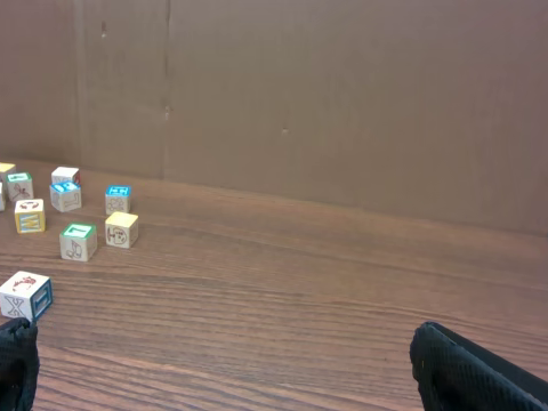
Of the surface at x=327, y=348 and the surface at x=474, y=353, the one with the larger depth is the surface at x=327, y=348.
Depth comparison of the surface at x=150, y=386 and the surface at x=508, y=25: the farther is the surface at x=508, y=25.
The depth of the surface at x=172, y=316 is 34.5 centimetres.
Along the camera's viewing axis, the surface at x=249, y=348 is 33.0 centimetres out.
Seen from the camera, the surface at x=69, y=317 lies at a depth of 31.9 centimetres.
